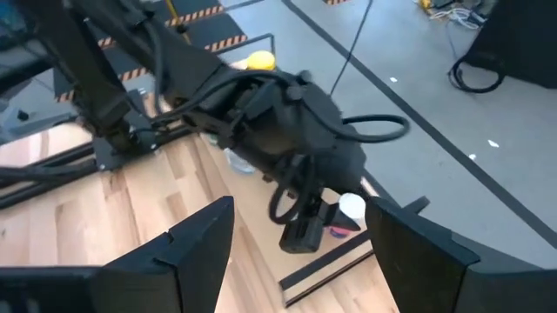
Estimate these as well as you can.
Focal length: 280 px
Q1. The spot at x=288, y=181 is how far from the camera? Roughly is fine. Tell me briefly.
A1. Somewhere near 319 mm.

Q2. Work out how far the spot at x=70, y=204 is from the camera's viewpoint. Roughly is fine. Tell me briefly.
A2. Somewhere near 560 mm.

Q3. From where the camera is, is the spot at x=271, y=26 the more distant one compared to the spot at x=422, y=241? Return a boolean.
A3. true

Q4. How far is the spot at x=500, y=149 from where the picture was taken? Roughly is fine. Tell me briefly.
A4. Its depth is about 1615 mm.

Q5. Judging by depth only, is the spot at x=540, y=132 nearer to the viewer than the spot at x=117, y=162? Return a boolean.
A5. false

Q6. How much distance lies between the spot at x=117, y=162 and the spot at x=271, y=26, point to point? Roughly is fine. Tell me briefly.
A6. roughly 2198 mm

